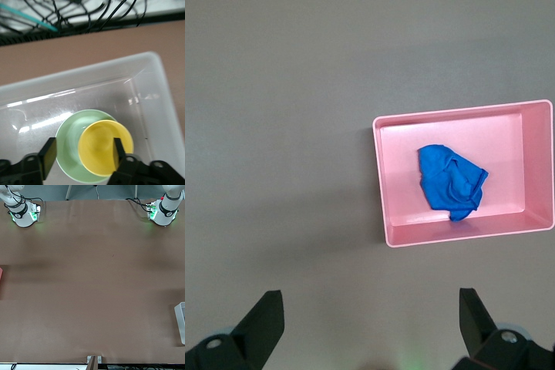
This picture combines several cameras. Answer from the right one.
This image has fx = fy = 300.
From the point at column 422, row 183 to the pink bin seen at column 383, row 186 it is 9.6 centimetres.
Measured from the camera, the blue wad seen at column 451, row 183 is 61.1 centimetres away.
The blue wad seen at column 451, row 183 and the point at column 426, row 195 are 6.0 centimetres apart.
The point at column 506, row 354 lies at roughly 9.3 centimetres from the camera.
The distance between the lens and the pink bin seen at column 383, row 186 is 58.7 centimetres.
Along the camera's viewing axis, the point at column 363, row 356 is 69.9 centimetres out.
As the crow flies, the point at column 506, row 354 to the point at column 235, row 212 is 65.8 centimetres.
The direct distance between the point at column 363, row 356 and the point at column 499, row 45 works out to 74.5 centimetres.
